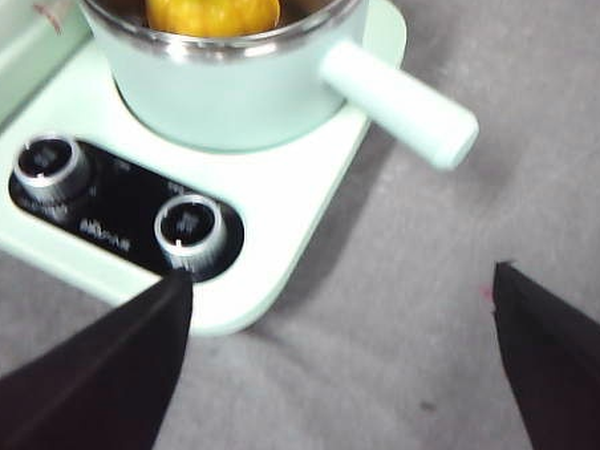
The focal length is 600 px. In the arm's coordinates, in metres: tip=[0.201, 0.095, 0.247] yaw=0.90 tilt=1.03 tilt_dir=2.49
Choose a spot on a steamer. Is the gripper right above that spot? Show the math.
Steamer: pixel (238, 77)
Spot straight below the gripper: below the image
Error right in the image ≈ -0.052 m
Error up in the image ≈ 0.145 m
Image right, in the arm's axes = (cos(yaw), sin(yaw)) = (cos(0.90), sin(0.90)) = (0.622, 0.783)
Image up, in the arm's axes = (-sin(yaw), cos(yaw)) = (-0.783, 0.622)
Move = error right × image right + error up × image up = -0.052 × (0.622, 0.783) + 0.145 × (-0.783, 0.622) = (-0.146, 0.049) m
Target = tip + move = (0.201, 0.095) + (-0.146, 0.049) = (0.055, 0.144) m
Length of the move = √((-0.146)² + 0.049²) = 0.154 m
Lined up (within 0.02 m)? 0.154 ≥ 0.02, so no
